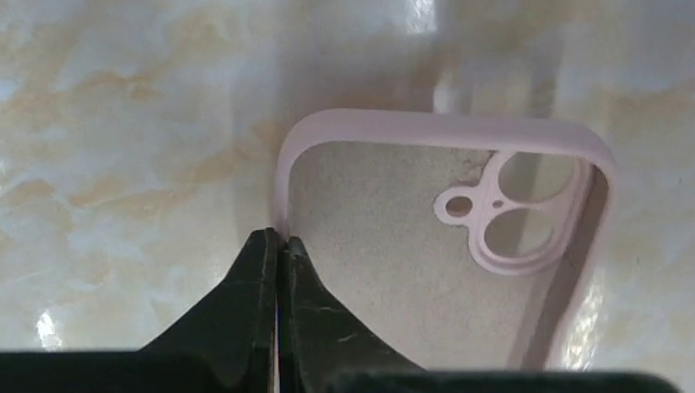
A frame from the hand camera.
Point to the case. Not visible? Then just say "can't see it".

(369, 258)

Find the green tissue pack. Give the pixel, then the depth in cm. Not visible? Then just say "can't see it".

can't see it

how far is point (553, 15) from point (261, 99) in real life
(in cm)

7.5

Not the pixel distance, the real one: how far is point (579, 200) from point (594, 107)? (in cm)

3.1

